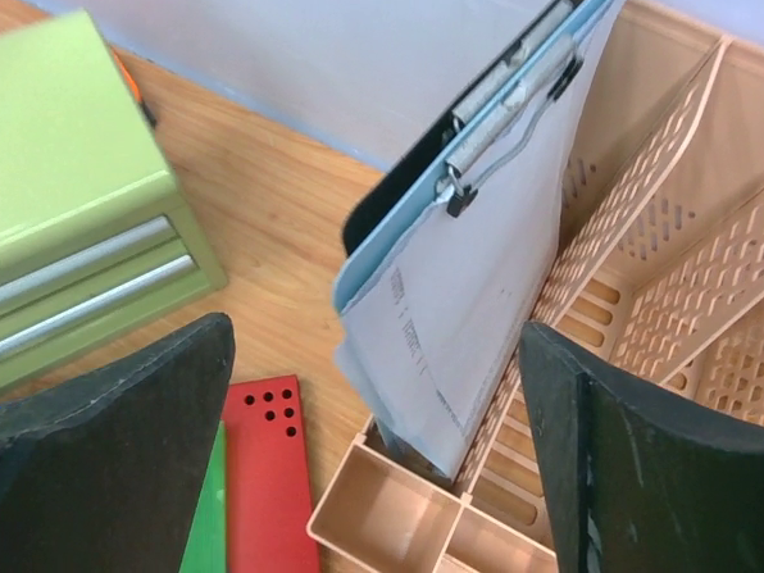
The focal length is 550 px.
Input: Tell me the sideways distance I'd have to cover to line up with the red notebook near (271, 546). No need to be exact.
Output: 0.09 m to the left.
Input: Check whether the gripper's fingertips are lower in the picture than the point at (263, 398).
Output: No.
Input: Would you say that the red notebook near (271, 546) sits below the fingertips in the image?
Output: Yes.
